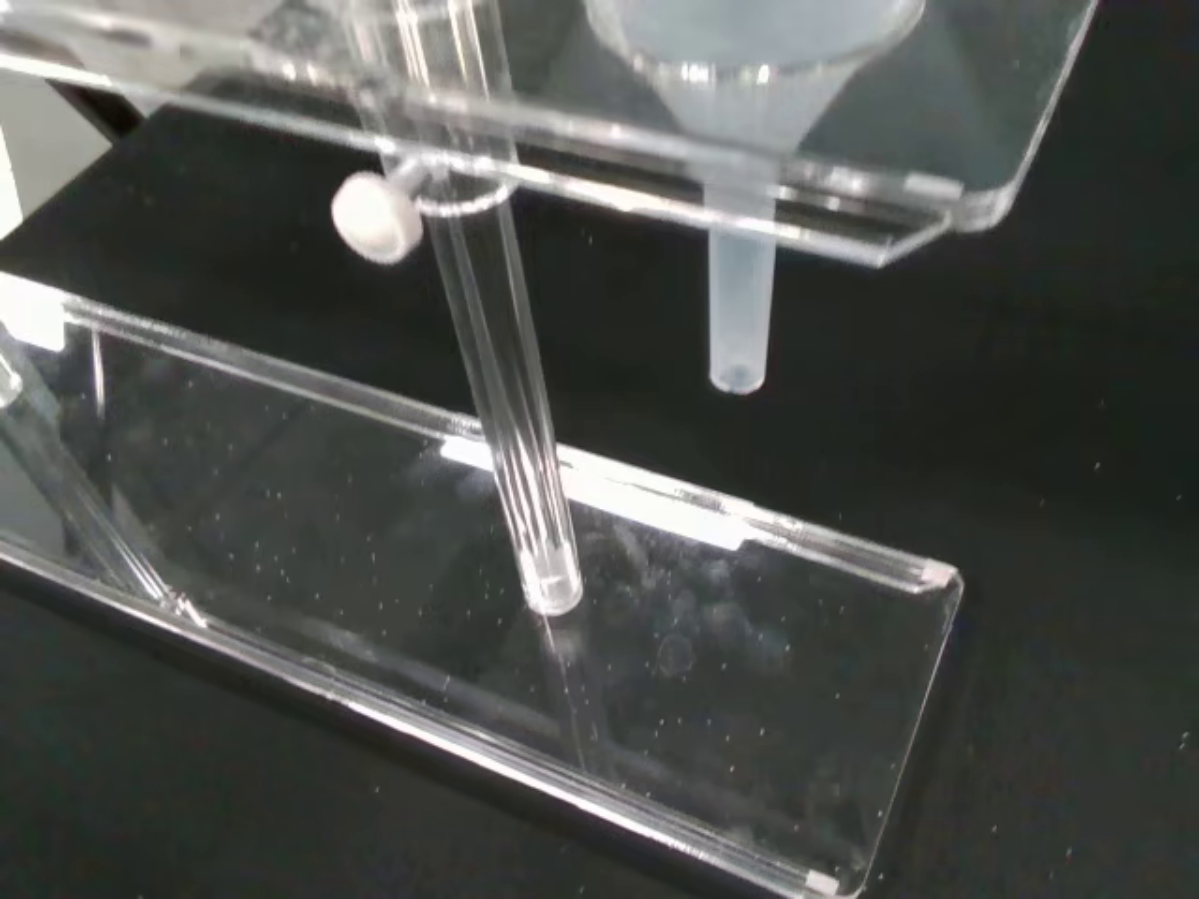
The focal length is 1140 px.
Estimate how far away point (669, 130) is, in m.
0.140
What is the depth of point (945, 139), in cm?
13.1
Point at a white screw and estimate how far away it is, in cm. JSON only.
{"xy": [381, 218], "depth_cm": 18.1}
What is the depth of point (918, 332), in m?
0.371
